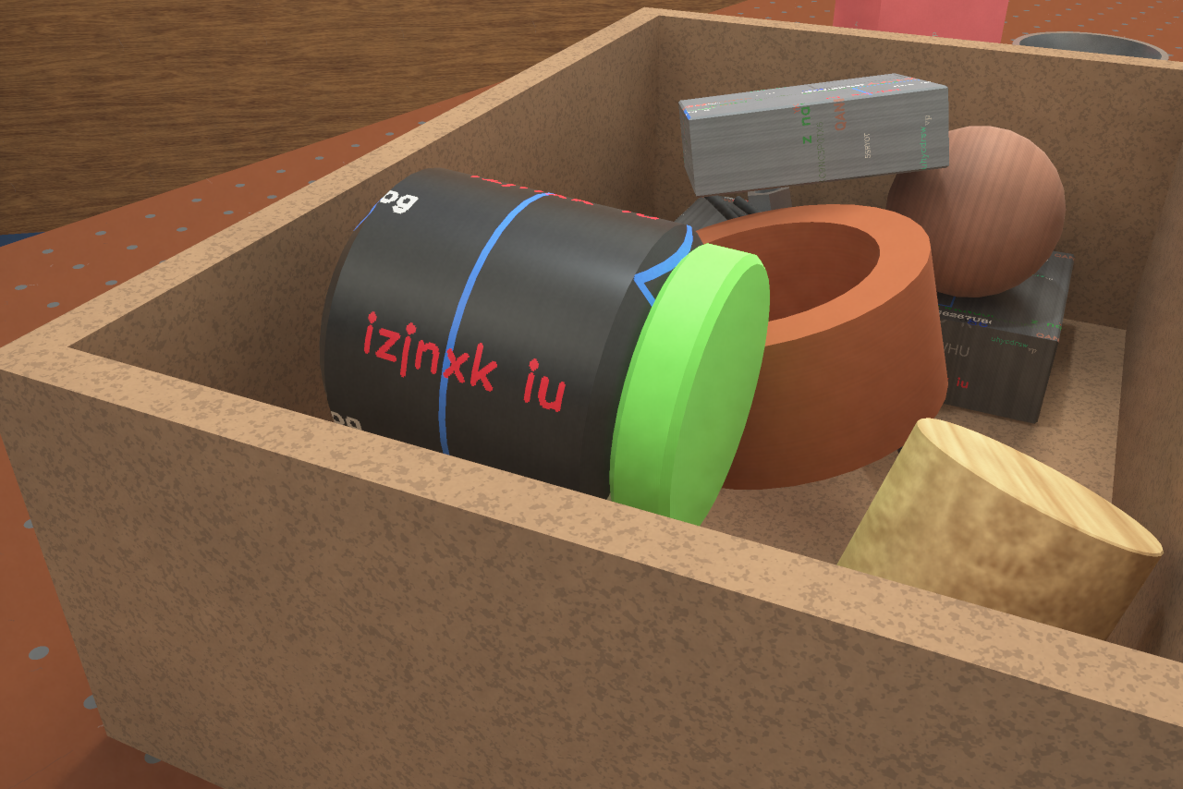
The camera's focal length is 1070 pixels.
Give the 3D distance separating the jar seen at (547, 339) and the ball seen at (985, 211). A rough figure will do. Best guess: 22 cm.
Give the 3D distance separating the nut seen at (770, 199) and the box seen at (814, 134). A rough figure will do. Best guess: 12 cm.
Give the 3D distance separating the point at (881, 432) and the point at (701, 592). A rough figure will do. Best guess: 16 cm.
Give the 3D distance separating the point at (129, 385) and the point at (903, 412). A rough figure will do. Best guess: 21 cm.
